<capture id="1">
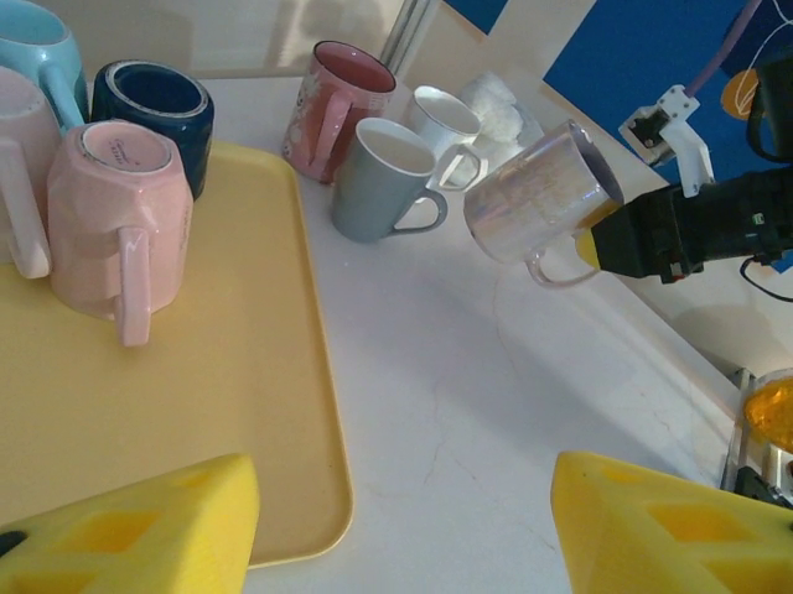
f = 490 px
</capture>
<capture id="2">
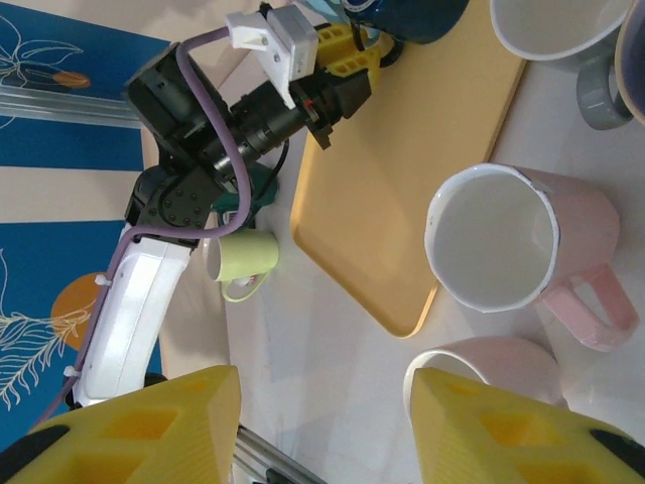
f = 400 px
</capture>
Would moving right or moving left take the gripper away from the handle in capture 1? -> right
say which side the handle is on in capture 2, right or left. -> right
